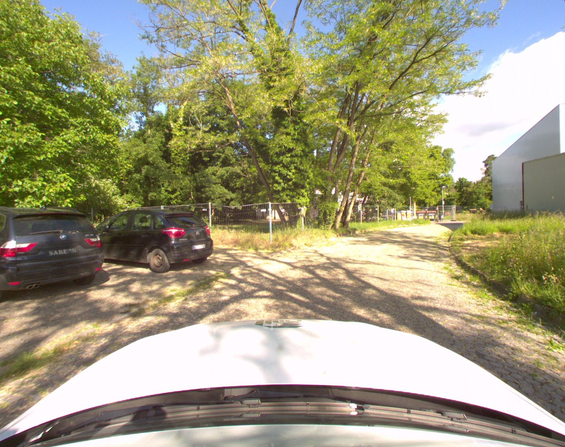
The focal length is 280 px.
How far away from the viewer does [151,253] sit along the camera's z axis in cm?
757

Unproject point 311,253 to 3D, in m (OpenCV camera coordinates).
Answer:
(1.05, 1.11, 10.89)

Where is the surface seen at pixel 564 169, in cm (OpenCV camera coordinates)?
(1760, -338, 1817)

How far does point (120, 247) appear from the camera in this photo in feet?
26.2

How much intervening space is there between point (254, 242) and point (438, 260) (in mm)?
7199

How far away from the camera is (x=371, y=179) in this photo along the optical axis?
19041 mm

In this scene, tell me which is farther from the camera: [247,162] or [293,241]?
[247,162]

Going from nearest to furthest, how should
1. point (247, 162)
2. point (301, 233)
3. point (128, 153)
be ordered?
point (301, 233) < point (128, 153) < point (247, 162)

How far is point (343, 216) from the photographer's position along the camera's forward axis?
21.0 m

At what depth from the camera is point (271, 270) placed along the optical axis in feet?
25.3

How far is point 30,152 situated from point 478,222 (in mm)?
23047

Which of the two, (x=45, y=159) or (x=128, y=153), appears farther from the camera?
(x=128, y=153)

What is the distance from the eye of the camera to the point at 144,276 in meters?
7.02

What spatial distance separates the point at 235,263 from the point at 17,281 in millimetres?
5293

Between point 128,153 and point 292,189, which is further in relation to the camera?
point 128,153

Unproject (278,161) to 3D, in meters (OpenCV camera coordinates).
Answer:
(-0.23, -3.17, 14.63)

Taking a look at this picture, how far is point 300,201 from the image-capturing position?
15279 mm

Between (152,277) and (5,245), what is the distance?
2850 mm

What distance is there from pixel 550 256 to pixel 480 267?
216 centimetres

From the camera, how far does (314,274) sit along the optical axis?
23.2 feet

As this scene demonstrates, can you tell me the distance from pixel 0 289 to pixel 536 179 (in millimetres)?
31634

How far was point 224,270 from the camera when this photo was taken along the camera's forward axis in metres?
7.91

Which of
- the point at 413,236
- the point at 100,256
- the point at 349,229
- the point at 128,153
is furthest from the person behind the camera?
the point at 128,153
